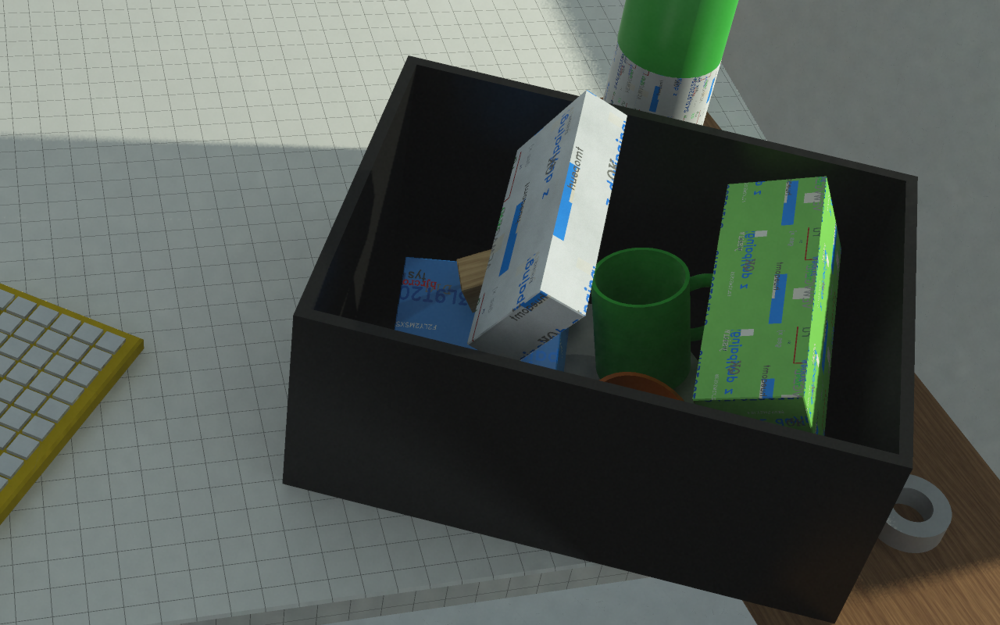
Can you estimate how far the mug at (x=648, y=326) is from the box at (x=549, y=230)? Answer in a sentence.
The estimated distance from the mug at (x=648, y=326) to the box at (x=549, y=230) is 14.5 cm.

At what distance from the camera does the mug at (x=648, y=326) appear? Answer in a sentence.
The depth at the mug at (x=648, y=326) is 112.5 cm.

Assess if the point at (x=4, y=285) is at a larger distance from the camera than the box at (x=549, y=230).
yes

camera-to-point at (x=405, y=219) minus camera-to-point at (x=693, y=578)? Answer in a sentence.
The distance from the camera to the point at (x=405, y=219) exceeds that to the point at (x=693, y=578) by 22.2 cm.

Tell me how far into the scene the point at (x=537, y=429) sits, measured from the camera. Answer in a sentence.
The distance from the camera to the point at (x=537, y=429) comes out to 101.9 cm.

